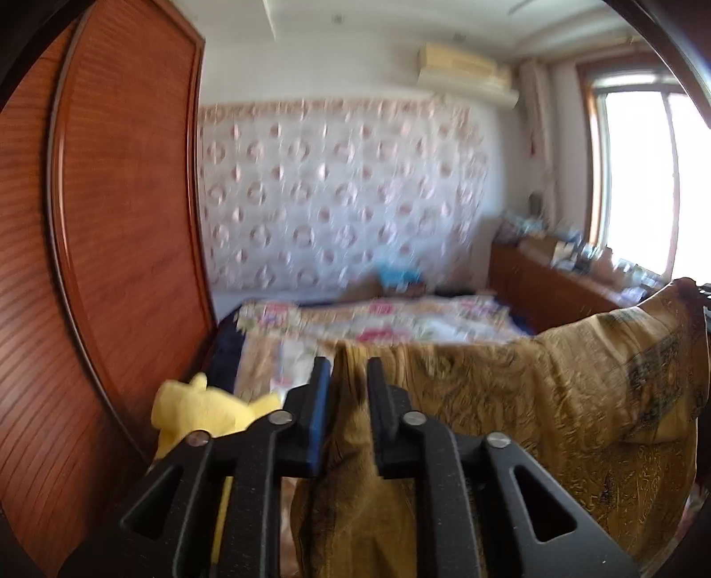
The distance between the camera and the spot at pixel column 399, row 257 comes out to 2.06 metres.
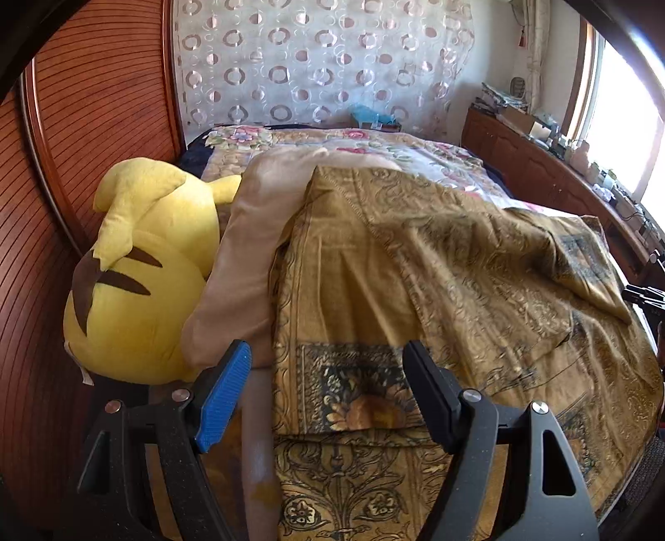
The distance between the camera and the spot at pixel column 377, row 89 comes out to 1.50 metres.
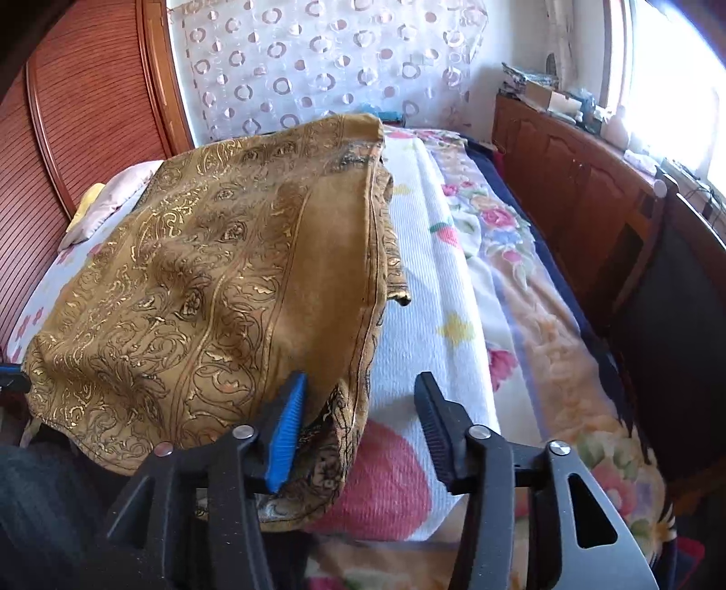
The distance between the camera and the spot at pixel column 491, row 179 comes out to 0.84 metres.
